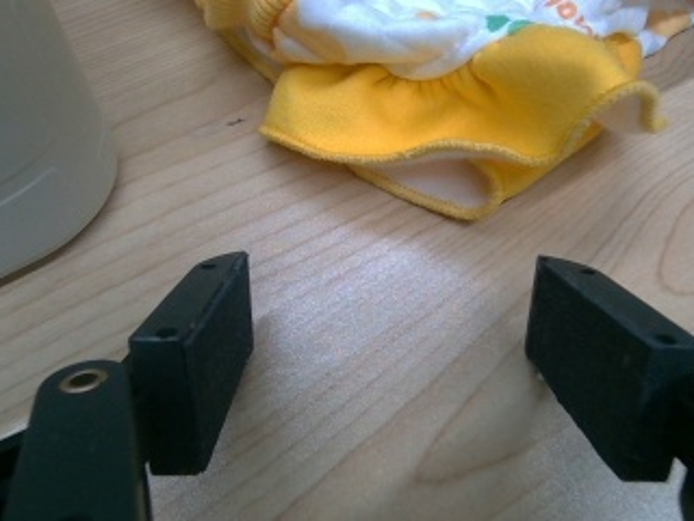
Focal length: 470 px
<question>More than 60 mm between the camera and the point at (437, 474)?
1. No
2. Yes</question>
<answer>2.</answer>
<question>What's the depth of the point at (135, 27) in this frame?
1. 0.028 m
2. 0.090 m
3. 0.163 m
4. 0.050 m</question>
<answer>3.</answer>
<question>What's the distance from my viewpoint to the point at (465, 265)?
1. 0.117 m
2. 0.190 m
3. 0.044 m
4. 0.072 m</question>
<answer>1.</answer>
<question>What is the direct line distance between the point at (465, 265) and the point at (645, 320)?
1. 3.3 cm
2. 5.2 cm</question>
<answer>2.</answer>
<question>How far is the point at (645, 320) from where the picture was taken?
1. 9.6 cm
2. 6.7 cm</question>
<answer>2.</answer>
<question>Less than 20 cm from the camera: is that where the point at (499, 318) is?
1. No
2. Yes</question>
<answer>2.</answer>
